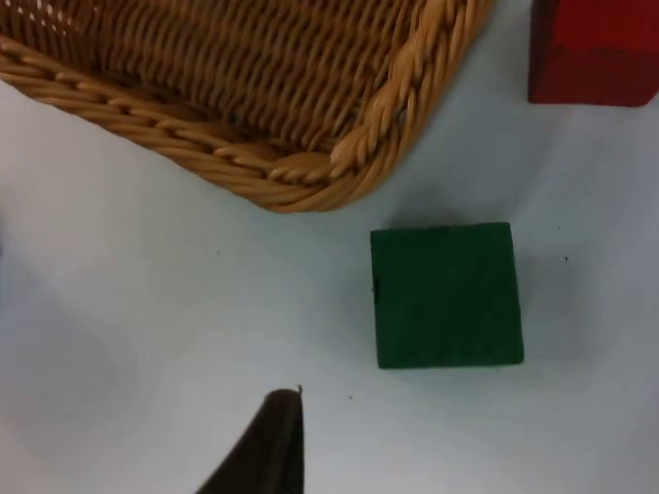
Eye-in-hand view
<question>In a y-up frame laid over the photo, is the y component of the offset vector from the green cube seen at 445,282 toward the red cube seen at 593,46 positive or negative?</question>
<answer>Positive.</answer>
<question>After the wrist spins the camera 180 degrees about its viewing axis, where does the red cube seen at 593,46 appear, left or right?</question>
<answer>Left.</answer>
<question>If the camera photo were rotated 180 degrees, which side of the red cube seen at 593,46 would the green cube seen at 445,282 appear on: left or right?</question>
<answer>Right.</answer>
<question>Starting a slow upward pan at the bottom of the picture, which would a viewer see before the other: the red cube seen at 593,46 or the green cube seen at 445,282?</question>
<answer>The green cube.</answer>
